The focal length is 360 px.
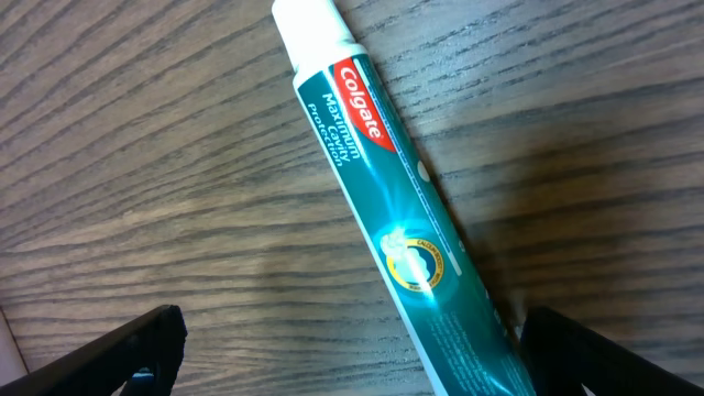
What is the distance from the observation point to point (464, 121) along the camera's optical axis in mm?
98

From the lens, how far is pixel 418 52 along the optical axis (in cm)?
9.9

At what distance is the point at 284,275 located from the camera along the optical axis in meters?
0.126

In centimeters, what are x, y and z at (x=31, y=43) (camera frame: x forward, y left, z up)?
(14.4, 12.9, 6.2)

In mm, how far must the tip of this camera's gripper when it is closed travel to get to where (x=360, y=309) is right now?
25

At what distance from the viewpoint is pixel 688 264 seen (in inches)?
3.47

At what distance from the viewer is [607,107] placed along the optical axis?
87 millimetres

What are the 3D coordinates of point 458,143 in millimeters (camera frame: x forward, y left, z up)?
(100, -31, 15)

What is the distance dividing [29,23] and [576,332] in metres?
0.213

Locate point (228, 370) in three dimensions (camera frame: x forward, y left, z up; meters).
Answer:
(0.143, 0.049, -0.070)

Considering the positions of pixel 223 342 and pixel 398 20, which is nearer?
pixel 398 20

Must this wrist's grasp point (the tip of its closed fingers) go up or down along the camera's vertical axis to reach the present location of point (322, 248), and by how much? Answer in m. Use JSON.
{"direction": "up", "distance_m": 0.018}

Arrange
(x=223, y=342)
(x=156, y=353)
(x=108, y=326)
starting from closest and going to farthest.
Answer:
(x=156, y=353), (x=223, y=342), (x=108, y=326)

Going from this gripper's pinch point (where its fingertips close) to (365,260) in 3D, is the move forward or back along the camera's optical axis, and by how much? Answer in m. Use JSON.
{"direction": "forward", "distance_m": 0.021}

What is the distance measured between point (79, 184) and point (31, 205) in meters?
0.036

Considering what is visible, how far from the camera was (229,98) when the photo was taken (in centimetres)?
12.0

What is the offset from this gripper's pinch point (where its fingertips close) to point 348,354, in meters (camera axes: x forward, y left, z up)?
(0.030, 0.000, -0.020)

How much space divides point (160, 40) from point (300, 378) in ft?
0.435

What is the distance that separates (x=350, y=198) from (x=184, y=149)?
7.2 cm

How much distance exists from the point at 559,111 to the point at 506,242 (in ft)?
0.123

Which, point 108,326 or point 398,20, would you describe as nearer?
point 398,20

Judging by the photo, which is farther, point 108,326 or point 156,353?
point 108,326

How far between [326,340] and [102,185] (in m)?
0.111

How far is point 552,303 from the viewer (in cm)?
10.0

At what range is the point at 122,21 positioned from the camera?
0.420 ft

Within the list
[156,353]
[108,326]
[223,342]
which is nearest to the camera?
[156,353]

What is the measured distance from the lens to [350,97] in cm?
8.7
